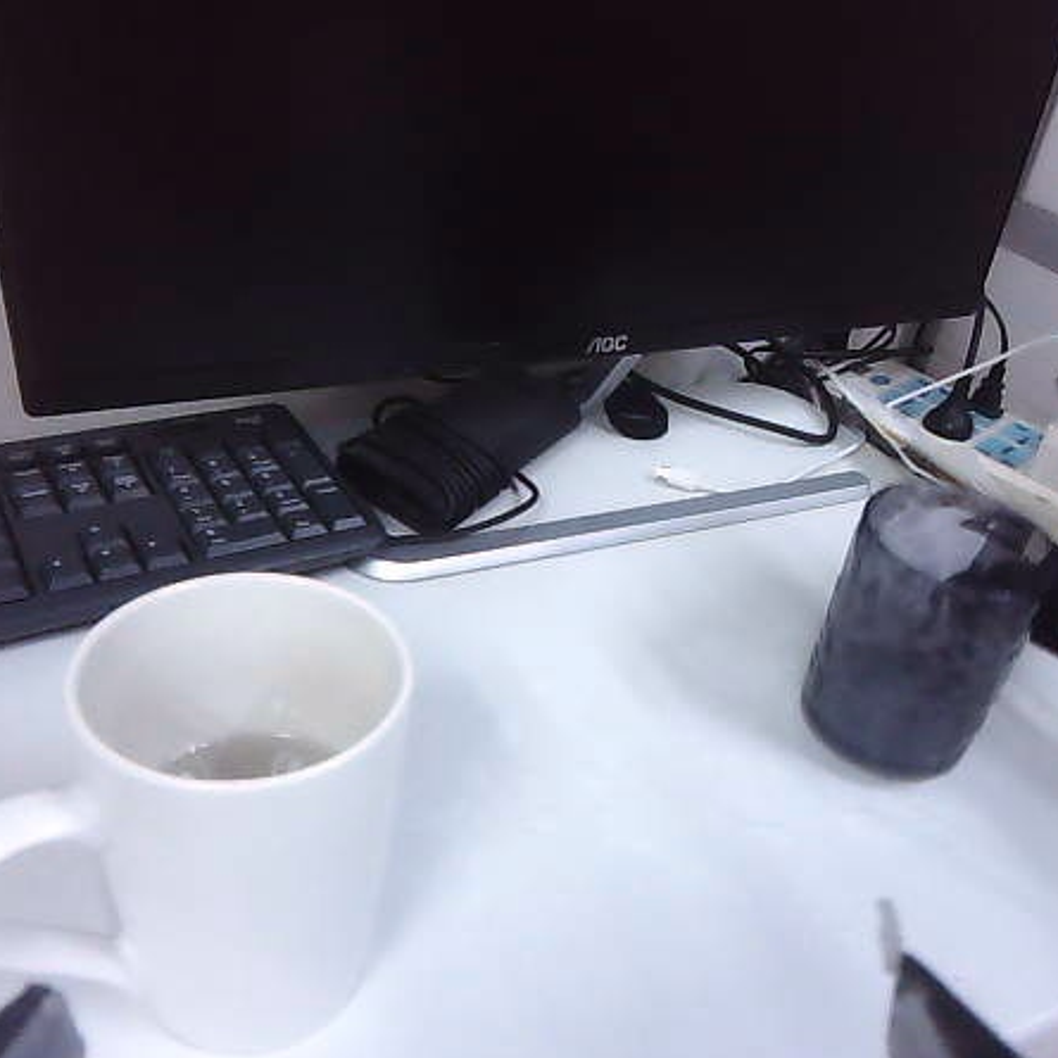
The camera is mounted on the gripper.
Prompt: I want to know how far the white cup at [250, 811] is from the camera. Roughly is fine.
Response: Maybe 251 millimeters.

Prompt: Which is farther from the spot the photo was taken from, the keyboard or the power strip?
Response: the power strip

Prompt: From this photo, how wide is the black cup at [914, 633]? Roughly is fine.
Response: I'd estimate 71 millimeters.

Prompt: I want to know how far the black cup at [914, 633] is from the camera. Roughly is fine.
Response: About 399 millimeters.

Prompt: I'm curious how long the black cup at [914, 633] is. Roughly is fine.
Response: 119 millimeters end to end.

